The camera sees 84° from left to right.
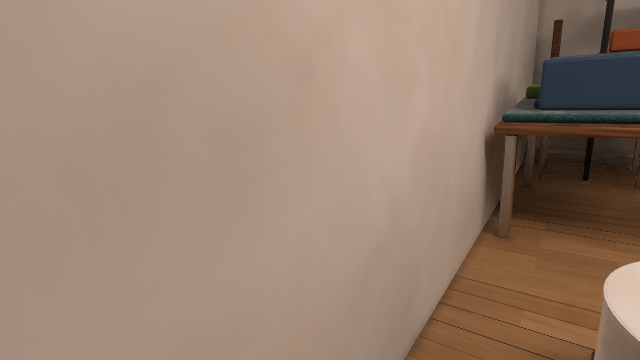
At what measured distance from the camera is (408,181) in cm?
113.8

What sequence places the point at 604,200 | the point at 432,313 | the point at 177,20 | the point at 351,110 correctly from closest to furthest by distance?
the point at 177,20, the point at 351,110, the point at 432,313, the point at 604,200

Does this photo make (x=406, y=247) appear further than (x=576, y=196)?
No

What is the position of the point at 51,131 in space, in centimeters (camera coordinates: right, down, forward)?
(-27.0, -4.9, 35.6)

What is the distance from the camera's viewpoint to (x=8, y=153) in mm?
331

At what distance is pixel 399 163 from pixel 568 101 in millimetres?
1311

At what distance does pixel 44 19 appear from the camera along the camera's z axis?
34.2cm

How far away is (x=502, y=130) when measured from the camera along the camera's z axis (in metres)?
1.86

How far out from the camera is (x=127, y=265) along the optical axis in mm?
434

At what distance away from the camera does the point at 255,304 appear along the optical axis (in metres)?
0.62

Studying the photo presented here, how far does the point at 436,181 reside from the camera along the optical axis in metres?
1.37

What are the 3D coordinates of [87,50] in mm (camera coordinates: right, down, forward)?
(-245, -137, 374)

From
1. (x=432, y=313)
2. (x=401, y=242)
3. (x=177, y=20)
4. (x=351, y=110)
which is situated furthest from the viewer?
(x=432, y=313)

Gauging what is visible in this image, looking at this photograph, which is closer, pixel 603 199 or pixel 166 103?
pixel 166 103

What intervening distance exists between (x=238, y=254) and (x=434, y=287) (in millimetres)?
1163

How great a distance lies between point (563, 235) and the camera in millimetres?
2044

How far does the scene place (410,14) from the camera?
1.01 metres

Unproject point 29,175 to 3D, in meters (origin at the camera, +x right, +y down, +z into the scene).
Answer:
(-0.284, -0.004, 0.346)

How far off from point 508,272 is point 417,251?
30.22 inches

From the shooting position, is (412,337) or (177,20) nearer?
(177,20)

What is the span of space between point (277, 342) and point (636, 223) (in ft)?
7.95

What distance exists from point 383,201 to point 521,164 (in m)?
2.96

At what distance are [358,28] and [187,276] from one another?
625 millimetres
